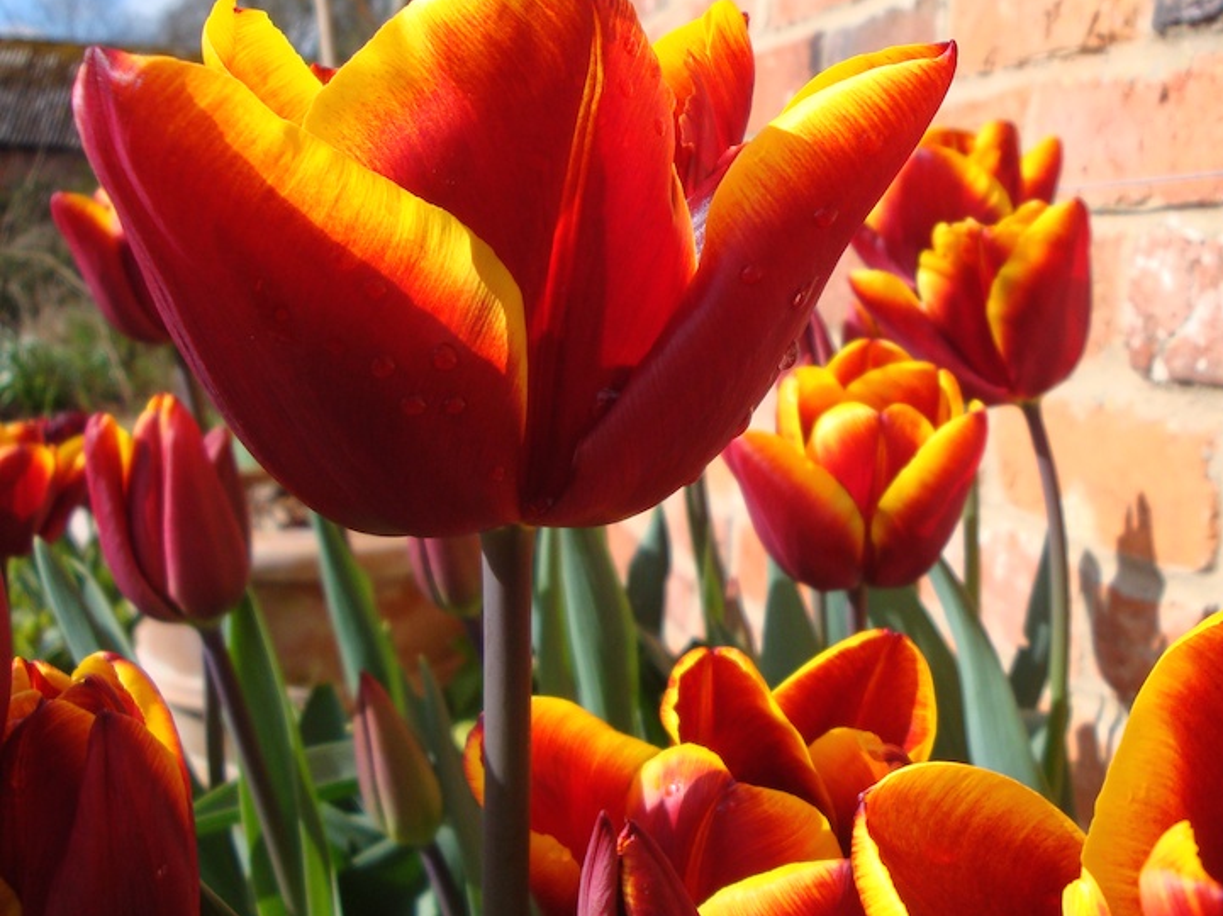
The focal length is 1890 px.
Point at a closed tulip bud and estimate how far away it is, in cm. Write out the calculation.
Position in the image: (860, 470)
Opposite edges: (777, 560), (947, 372)
Size in pixels = √((947 - 777)² + (560 - 372)²) = 253 px
Real size ≈ 5.0 cm
Depth = focal length · real size / size in pixels = 1890 · 5.0 / 253 = 37.4 cm
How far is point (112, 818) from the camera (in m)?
0.232
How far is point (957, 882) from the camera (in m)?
0.205
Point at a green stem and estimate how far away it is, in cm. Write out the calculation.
Position in the image: (1055, 608)
Opposite edges: (1040, 404), (1066, 809)
Size in pixels = √((1066 - 1040)² + (809 - 404)²) = 406 px
Real size ≈ 9.2 cm
Depth = focal length · real size / size in pixels = 1890 · 9.2 / 406 = 42.8 cm
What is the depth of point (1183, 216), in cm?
46.1
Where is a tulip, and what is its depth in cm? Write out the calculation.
Position in the image: (485, 241)
Opposite edges: (138, 248), (854, 228)
Size in pixels = √((854 - 138)² + (248 - 228)²) = 716 px
Real size ≈ 8.3 cm
Depth = focal length · real size / size in pixels = 1890 · 8.3 / 716 = 21.9 cm
